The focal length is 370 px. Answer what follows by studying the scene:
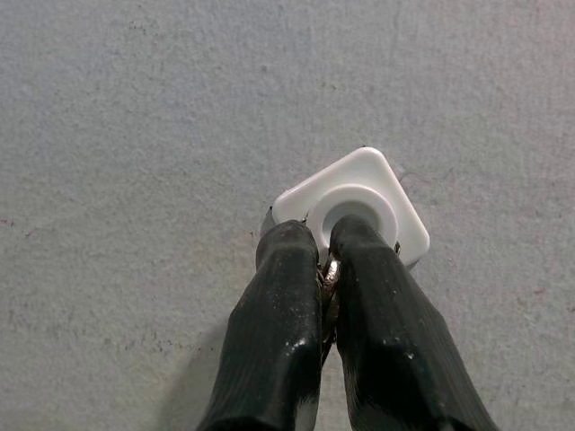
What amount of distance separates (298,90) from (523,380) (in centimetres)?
11.9

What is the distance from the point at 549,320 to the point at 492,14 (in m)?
0.095

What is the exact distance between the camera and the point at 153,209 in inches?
5.02

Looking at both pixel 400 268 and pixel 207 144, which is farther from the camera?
pixel 207 144

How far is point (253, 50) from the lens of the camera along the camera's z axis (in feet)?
0.383

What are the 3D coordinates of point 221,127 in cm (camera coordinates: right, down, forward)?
(-2.2, -2.8, 12.1)

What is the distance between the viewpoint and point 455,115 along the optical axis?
111mm

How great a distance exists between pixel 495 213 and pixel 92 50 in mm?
143

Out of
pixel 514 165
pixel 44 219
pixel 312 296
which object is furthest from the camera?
pixel 44 219

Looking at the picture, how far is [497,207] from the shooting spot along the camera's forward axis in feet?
0.372

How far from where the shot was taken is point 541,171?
11.0 cm

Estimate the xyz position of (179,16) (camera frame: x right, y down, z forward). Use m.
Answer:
(-0.035, -0.063, 0.119)

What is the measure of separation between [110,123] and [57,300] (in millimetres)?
69

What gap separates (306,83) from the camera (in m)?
0.116

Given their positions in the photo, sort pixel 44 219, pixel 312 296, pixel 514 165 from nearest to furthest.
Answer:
pixel 312 296 → pixel 514 165 → pixel 44 219

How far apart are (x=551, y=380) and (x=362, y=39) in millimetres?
124

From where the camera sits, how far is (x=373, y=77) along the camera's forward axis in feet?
0.370

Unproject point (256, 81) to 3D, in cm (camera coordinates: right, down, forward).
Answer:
(-1.0, -4.2, 11.8)

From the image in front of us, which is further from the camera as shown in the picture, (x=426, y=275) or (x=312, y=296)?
(x=426, y=275)

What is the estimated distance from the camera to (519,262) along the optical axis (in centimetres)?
11.5

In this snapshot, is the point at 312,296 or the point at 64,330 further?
the point at 64,330

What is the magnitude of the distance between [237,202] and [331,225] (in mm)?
33

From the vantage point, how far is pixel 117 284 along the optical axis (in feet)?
0.434
